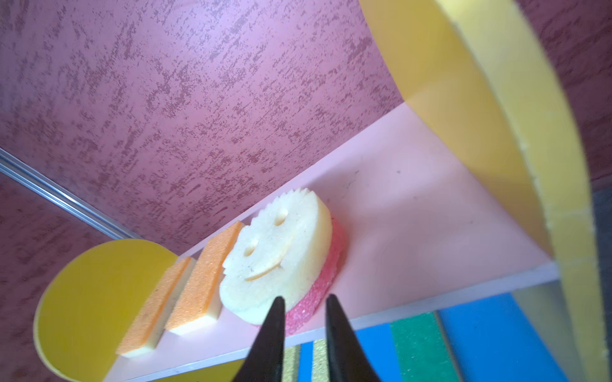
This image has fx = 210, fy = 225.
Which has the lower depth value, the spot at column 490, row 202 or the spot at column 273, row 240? Closer: the spot at column 490, row 202
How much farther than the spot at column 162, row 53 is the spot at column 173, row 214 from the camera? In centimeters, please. 25.6 cm farther.
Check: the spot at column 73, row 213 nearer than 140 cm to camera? Yes
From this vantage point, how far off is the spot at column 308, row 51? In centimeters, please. 34.8 cm or so.
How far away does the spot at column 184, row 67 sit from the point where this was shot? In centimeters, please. The spot at column 184, row 67 sits about 38.0 cm away.
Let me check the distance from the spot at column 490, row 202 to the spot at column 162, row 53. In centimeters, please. It comes to 48.1 cm.
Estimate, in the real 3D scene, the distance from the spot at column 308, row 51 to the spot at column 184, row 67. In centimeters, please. Close to 22.0 cm.
